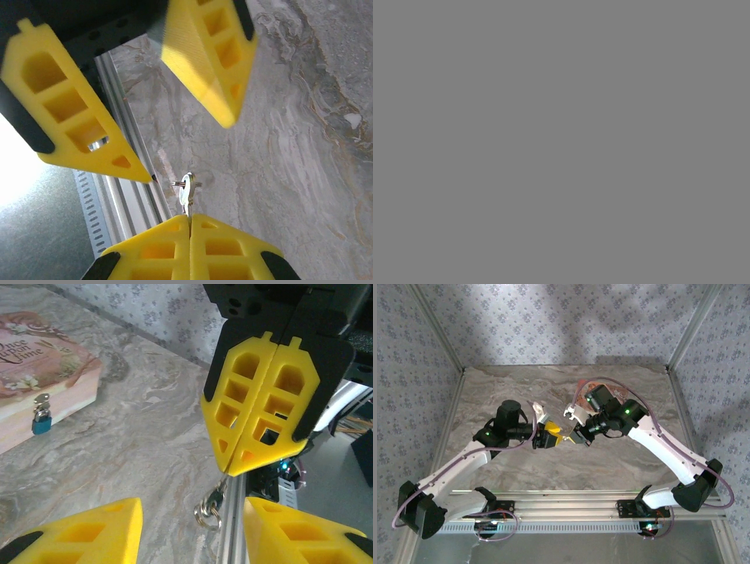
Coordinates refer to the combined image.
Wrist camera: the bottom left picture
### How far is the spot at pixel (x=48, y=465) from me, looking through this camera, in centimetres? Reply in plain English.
The estimated depth of the spot at pixel (x=48, y=465) from the camera is 32.9 cm.

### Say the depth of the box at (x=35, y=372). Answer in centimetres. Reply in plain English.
In this image, the depth of the box at (x=35, y=372) is roughly 32.3 cm.

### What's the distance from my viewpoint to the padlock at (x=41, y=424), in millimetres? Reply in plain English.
The padlock at (x=41, y=424) sits 329 mm from the camera.

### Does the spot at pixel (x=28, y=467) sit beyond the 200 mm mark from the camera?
Yes.

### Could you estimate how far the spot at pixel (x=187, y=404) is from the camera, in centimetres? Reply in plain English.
The spot at pixel (x=187, y=404) sits 54.3 cm from the camera.

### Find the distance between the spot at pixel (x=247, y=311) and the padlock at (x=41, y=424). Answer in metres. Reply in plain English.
Measured in 3D, the distance from the spot at pixel (x=247, y=311) to the padlock at (x=41, y=424) is 0.338 m.

